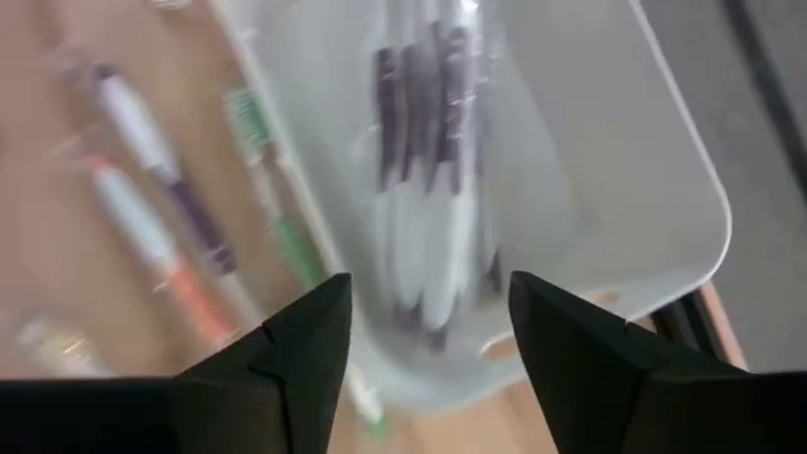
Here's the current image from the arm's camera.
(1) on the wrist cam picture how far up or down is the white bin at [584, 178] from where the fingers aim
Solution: 0.6 centimetres up
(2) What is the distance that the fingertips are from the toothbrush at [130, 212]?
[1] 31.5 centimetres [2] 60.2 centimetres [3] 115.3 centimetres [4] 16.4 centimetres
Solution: 4
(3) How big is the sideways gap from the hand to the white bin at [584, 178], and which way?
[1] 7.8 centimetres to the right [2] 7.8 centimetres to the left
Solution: 1
